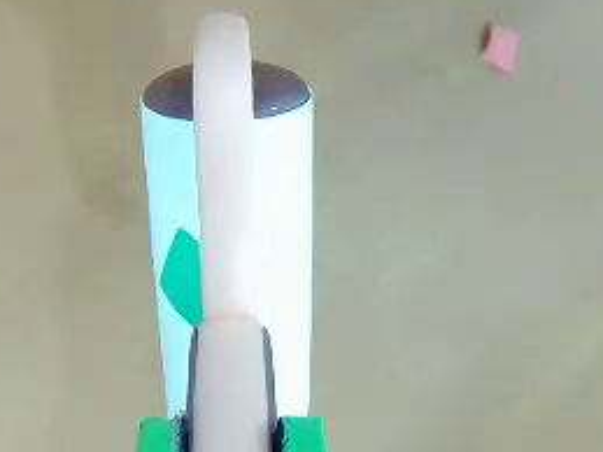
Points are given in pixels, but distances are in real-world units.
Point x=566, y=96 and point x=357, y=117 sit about 0.144 meters from each other.
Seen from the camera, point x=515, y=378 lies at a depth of 0.496 meters.
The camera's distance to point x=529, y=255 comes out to 0.466 meters.
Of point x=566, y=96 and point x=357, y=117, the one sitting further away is point x=566, y=96.
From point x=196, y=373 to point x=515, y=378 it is 0.386 meters.
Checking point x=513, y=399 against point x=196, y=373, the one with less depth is point x=196, y=373.
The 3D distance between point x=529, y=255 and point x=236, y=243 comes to 0.343 meters.
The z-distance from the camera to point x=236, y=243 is 0.153 meters.
